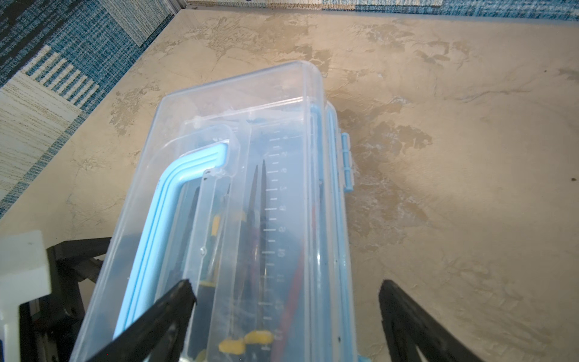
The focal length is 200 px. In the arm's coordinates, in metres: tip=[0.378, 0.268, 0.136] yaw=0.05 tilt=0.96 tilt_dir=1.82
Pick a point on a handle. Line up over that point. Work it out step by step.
Handle: pixel (175, 195)
Going straight down, the gripper lands at: (317, 291)
Error right in the image ≈ -0.076 m
Error up in the image ≈ 0.056 m
Image right, in the arm's axes = (cos(yaw), sin(yaw)) = (cos(0.05), sin(0.05)) = (0.999, 0.050)
Image up, in the arm's axes = (-sin(yaw), cos(yaw)) = (-0.050, 0.999)
Move = error right · image right + error up · image up = -0.076 · (0.999, 0.050) + 0.056 · (-0.050, 0.999) = (-0.079, 0.052) m
Goal = tip + move = (0.378, 0.268) + (-0.079, 0.052) = (0.299, 0.320) m
Distance to move = √((-0.079)² + 0.052²) = 0.095 m
Lined up already (within 0.02 m)? 0.095 ≥ 0.02, so no
